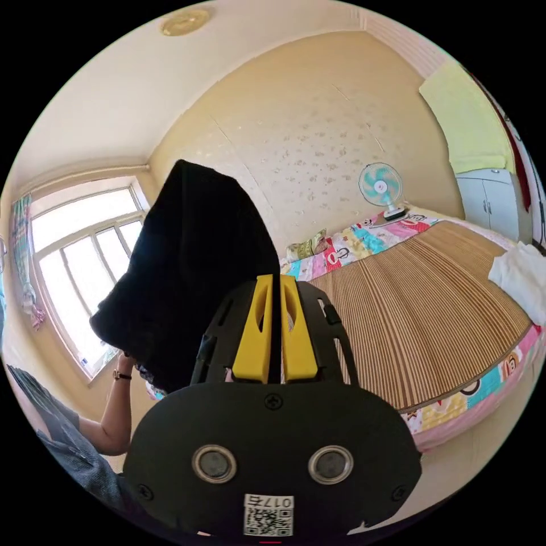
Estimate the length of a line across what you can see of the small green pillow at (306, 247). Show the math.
Actual size: about 38.3 cm
Opposite edges: (286, 257), (325, 239)
Apparent size = sqrt((325 - 286)^2 + (257 - 239)^2) = 43 px
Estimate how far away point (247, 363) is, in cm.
6.2
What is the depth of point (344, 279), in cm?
75.7
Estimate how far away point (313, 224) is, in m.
1.447
